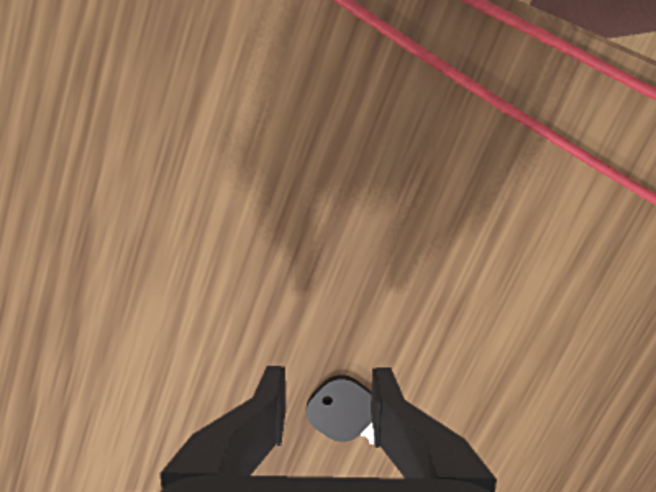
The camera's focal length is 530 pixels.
What's the camera's distance to the surface at (312, 417)?
7.9 inches
What's the camera's distance to the surface at (150, 194)?
6.9 inches
What's the camera's distance to the key seen at (341, 409)?
7.8 inches
What's the camera's distance to the surface at (337, 43)?
6.5 inches
What's the camera's distance to the surface at (161, 251)?
7.2 inches
What's the camera's distance to the surface at (100, 207)?
7.0 inches
